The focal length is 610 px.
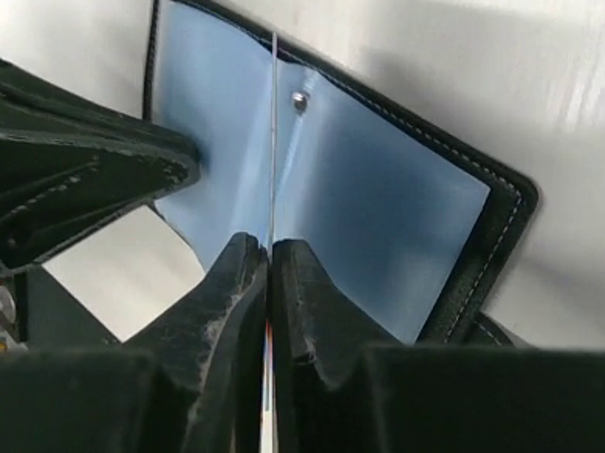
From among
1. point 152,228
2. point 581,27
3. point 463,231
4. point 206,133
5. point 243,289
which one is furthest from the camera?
point 152,228

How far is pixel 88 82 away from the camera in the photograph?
0.295 metres

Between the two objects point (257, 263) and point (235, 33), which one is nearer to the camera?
point (257, 263)

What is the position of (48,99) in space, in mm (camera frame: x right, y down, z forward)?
(-90, -45, 208)

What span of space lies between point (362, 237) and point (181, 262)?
113 mm

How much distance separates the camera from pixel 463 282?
0.557ft

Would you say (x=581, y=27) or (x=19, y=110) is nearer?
(x=581, y=27)

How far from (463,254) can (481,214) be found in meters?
0.013

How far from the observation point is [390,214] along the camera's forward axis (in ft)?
0.590

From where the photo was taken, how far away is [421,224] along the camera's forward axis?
17.3 cm

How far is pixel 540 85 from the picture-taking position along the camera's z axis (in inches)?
5.61

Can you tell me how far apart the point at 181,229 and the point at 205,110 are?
58mm

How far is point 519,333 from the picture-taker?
16.5 cm

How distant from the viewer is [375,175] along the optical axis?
0.179 m

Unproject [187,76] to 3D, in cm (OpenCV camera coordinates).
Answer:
(-4.4, -5.7, 22.7)

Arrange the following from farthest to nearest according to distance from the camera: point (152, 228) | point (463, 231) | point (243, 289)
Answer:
point (152, 228) > point (463, 231) > point (243, 289)

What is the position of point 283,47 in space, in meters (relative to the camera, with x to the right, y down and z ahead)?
(-0.006, -0.059, 0.196)

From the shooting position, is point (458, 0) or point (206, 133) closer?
point (458, 0)

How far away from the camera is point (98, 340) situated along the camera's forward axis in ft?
1.195

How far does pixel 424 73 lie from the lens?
6.43 inches

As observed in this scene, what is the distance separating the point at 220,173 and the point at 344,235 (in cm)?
6.0

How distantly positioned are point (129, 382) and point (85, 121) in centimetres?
19.8

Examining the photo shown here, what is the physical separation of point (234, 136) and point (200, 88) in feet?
0.079
